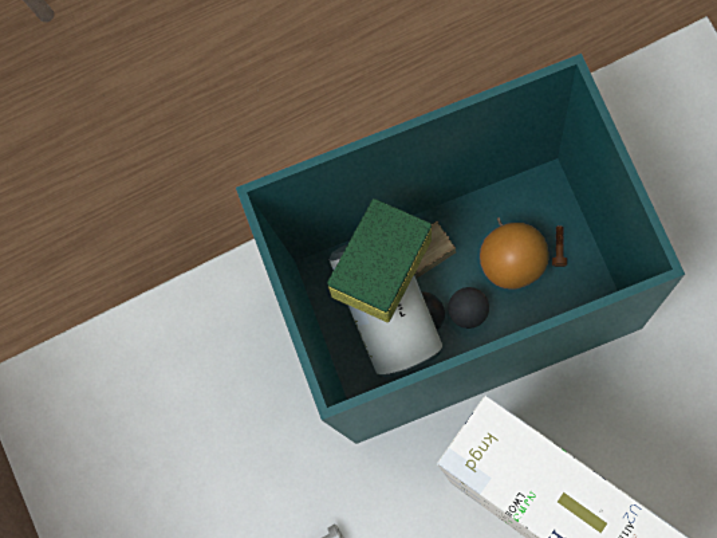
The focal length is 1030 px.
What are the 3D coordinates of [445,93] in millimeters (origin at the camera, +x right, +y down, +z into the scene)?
(148, -298, 1742)

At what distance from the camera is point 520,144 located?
0.955 m

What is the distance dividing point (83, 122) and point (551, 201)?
1.040 meters

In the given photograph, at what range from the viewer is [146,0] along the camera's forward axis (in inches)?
72.81

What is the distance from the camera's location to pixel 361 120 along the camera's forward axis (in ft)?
5.732

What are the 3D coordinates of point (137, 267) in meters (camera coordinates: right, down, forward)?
(-0.363, -0.002, 1.728)

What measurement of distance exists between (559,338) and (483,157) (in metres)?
0.202

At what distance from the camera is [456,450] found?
682mm

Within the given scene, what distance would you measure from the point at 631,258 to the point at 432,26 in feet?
3.226

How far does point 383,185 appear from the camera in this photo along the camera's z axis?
92.8cm

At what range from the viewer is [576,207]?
1019 millimetres

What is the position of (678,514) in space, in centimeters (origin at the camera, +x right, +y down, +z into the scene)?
(30.0, 23.0, 93.7)

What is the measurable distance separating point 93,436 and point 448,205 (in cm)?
41.7

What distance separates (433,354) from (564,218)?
0.213 m

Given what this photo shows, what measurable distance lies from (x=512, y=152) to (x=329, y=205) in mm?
185

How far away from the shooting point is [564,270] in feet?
3.295

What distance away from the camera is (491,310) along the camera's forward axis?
3.291 feet

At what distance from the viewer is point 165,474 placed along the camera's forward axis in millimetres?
1004
